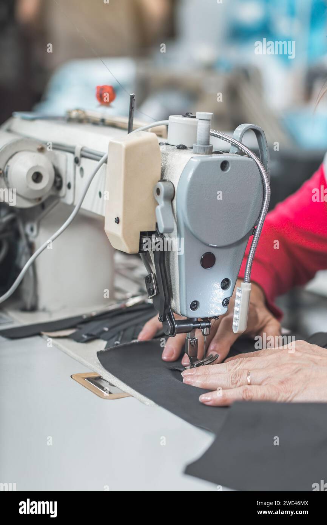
Question: Roughly how long would you say the presser foot is? (in centimetres) No need to be exact. Say it as you would aloud.
Answer: four centimetres

Question: How much does the beige plastic machine cover measure along its longest side? (in centimetres) No need to be exact. Say it as you would aloud.
Answer: eleven centimetres

